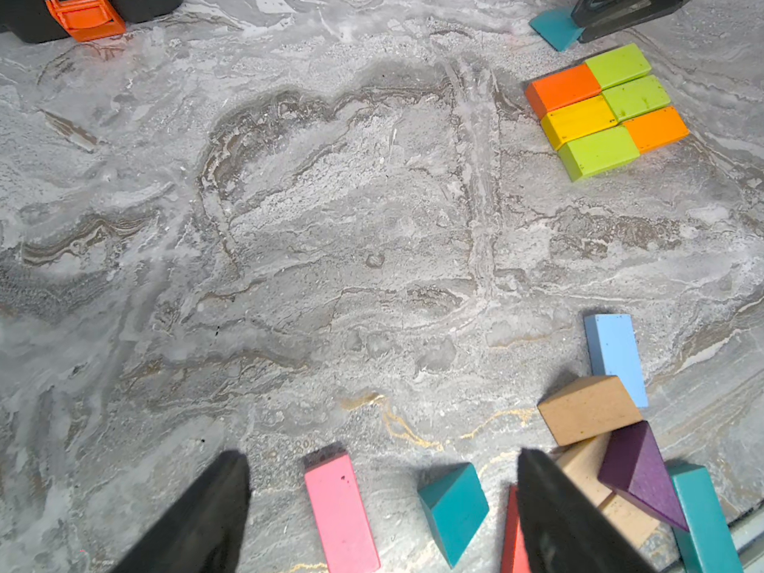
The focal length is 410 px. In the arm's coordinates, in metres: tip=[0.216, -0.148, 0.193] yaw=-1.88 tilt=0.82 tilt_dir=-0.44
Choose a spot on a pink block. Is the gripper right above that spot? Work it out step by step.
Pink block: pixel (330, 480)
Where the gripper would land: (346, 426)
Offset right in the picture ≈ -0.009 m
Offset up in the picture ≈ -0.027 m
Picture right, in the arm's axes = (cos(yaw), sin(yaw)) = (cos(-1.88), sin(-1.88)) = (-0.304, -0.953)
Picture up, in the arm's axes = (-sin(yaw), cos(yaw)) = (0.953, -0.304)
Move = offset right · picture right + offset up · picture up = -0.009 · (-0.304, -0.953) + (-0.027) · (0.953, -0.304) = (-0.023, 0.017) m
New position = tip + move = (0.216, -0.148) + (-0.023, 0.017) = (0.193, -0.131) m
Distance to move = √((-0.023)² + 0.017²) = 0.029 m
Lined up (within 0.02 m)? 0.029 ≥ 0.02, so no
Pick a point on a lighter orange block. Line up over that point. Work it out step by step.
Lighter orange block: pixel (658, 128)
Where the gripper would land: (346, 426)
Offset right in the picture ≈ 0.261 m
Offset up in the picture ≈ 0.220 m
Picture right, in the arm's axes = (cos(yaw), sin(yaw)) = (cos(-1.88), sin(-1.88)) = (-0.304, -0.953)
Picture up, in the arm's axes = (-sin(yaw), cos(yaw)) = (0.953, -0.304)
Move = offset right · picture right + offset up · picture up = 0.261 · (-0.304, -0.953) + 0.220 · (0.953, -0.304) = (0.130, -0.316) m
New position = tip + move = (0.216, -0.148) + (0.130, -0.316) = (0.346, -0.464) m
Distance to move = √(0.130² + (-0.316)²) = 0.342 m
Already lined up (within 0.02 m)? 0.342 ≥ 0.02, so no
